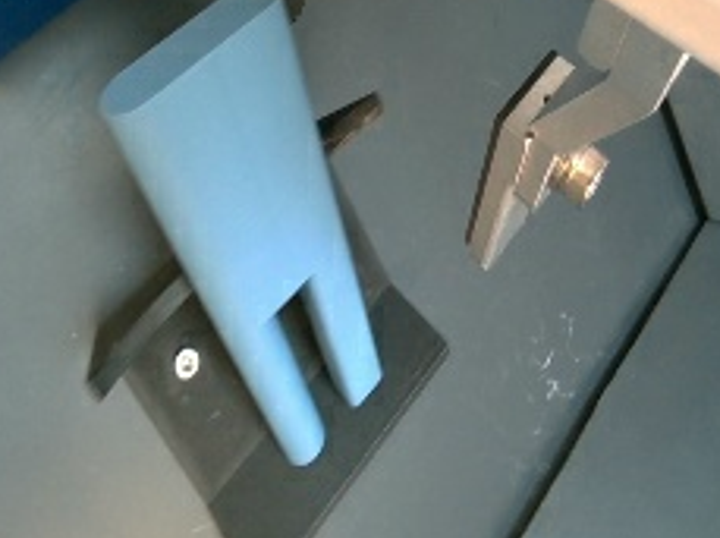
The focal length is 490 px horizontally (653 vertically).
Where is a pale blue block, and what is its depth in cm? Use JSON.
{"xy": [215, 124], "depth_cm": 13.3}
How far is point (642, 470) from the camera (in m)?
0.306
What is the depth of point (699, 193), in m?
0.381
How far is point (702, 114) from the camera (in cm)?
36.1
